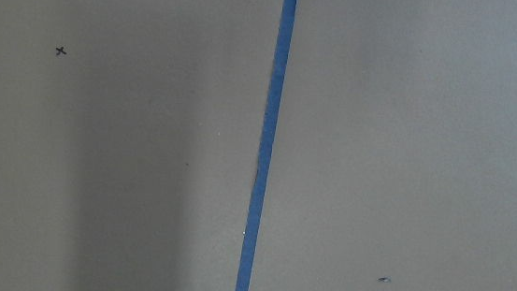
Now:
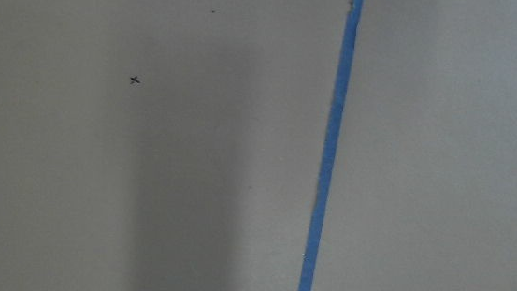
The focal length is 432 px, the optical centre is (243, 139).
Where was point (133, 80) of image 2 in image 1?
[59, 50]
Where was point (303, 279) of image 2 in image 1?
[244, 257]
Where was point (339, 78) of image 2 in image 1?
[279, 48]
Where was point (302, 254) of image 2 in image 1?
[243, 232]
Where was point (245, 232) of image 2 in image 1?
[183, 211]
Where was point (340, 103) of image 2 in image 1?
[280, 74]
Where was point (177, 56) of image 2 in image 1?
[106, 24]
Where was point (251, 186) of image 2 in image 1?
[188, 163]
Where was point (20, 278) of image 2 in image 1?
out of view
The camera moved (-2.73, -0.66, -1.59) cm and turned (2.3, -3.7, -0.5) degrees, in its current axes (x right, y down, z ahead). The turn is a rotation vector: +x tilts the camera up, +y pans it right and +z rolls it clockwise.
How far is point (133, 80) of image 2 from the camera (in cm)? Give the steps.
Match in image 1: (59, 50)
Lens distortion: small
Corrected for the turn = (59, 50) rotated by (-2.3, 3.7, 0.5) degrees = (93, 68)
Shift in x = 93 - 133 = -40 px
Pixels from centre = 93 - 243 = -150 px
Depth = (focal length · move right - pixels from centre · move ahead) / shift = (432 · (-2.73) - (-150) · (-1.59)) / (-40) = (-1179.36 - 238.5) / (-40) = -1417.86 / (-40) = 35.4 cm
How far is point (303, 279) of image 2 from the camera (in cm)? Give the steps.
Match in image 1: (244, 257)
Lens distortion: small
Corrected for the turn = (244, 257) rotated by (-2.3, 3.7, 0.5) degrees = (271, 276)
Shift in x = 271 - 303 = -32 px
Pixels from centre = 271 - 243 = 28 px
Depth = (focal length · move right - pixels from centre · move ahead) / shift = (432 · (-2.73) - 28 · (-1.59)) / (-32) = (-1179.36 - (-44.52)) / (-32) = -1134.84 / (-32) = 35.5 cm
